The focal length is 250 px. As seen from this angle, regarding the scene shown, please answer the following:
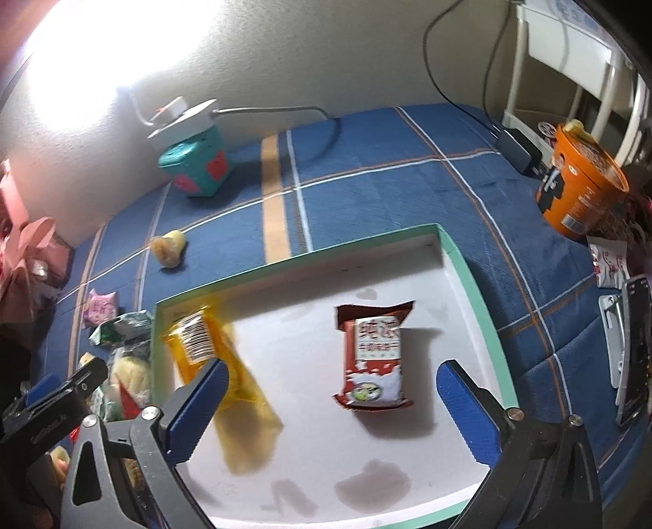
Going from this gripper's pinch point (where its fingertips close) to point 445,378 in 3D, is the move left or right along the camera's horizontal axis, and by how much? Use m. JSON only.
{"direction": "right", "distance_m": 0.050}

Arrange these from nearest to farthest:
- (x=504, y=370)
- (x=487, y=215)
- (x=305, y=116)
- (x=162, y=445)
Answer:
(x=162, y=445)
(x=504, y=370)
(x=487, y=215)
(x=305, y=116)

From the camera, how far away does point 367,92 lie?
0.32 m

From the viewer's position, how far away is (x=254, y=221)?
0.28 m

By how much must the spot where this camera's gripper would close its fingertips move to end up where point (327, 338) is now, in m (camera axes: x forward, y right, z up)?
(0.073, -0.002, -0.007)

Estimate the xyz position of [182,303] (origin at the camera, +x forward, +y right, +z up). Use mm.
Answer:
(219, -144, -17)

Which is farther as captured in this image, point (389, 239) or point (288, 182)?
point (288, 182)

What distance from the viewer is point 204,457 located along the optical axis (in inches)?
6.73

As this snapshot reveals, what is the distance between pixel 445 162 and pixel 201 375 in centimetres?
33.5

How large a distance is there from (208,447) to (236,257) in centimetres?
19.5

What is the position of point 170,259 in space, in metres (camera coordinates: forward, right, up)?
(0.261, -0.190, 0.031)

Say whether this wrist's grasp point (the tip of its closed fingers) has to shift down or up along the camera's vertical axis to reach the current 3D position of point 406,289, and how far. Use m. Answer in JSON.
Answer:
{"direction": "up", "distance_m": 0.033}

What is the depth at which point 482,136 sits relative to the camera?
0.29 metres

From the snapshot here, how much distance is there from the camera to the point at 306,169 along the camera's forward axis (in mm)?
300

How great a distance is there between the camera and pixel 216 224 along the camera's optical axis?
0.29 m

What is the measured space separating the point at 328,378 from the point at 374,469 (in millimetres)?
84

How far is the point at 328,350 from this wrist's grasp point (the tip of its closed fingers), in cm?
7.1

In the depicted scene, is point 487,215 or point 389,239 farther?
point 487,215

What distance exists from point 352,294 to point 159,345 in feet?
0.64

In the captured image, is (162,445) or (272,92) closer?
(162,445)

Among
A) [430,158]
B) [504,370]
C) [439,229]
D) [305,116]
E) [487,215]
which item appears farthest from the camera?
[305,116]

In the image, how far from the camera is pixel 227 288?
21.9 centimetres

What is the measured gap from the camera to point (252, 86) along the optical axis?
0.28m

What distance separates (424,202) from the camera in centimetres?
24.6

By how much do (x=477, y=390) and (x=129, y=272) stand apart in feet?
1.37

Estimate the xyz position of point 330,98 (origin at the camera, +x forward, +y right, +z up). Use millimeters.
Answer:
(326, 3, 303)

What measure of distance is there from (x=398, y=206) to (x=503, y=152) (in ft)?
0.70
